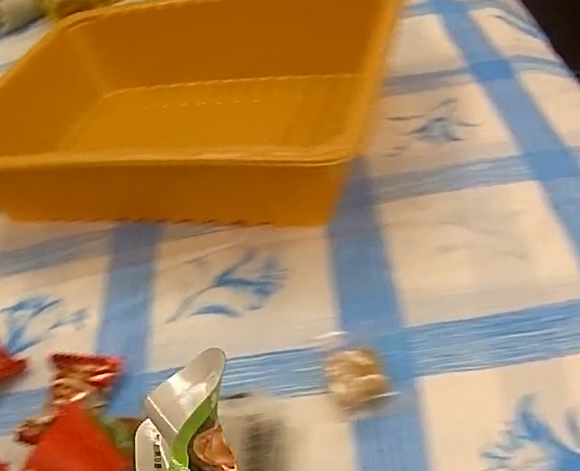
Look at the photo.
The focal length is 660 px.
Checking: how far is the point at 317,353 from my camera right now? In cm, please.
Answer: 28.6 centimeters
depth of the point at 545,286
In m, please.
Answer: 0.291 meters
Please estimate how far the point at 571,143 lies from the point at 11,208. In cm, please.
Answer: 34.1 centimeters
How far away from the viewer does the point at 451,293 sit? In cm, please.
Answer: 29.7 centimeters
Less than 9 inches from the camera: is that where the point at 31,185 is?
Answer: No
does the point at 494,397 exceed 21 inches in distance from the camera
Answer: No
